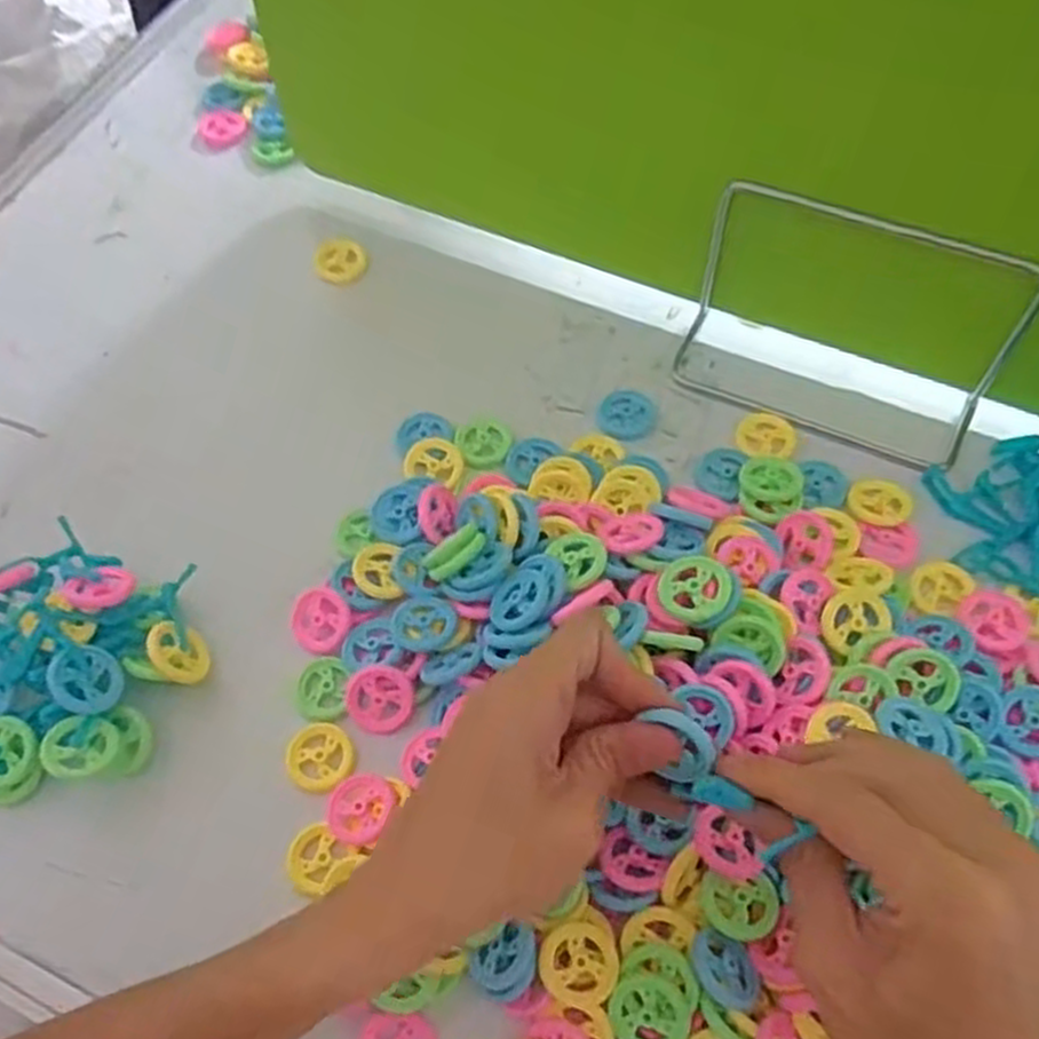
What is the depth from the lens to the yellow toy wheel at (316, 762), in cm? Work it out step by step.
Edge pixels: (319, 721), (319, 794)
Physical size across the line of sight ~ 3.2 cm
Apparent size = 794 - 721 = 73 px
Focal length ~ 880 px
Distance from the camera = focal length * physical size / apparent size = 880 * 3.2 / 73 = 38.6 cm
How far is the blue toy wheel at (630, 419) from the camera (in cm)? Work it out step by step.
Edge pixels: (595, 416), (657, 415)
Physical size across the line of sight ~ 3.2 cm
Apparent size = sqrt((657 - 595)**2 + (416 - 415)**2) = 62 px
Distance from the camera = focal length * physical size / apparent size = 880 * 3.2 / 62 = 45.4 cm
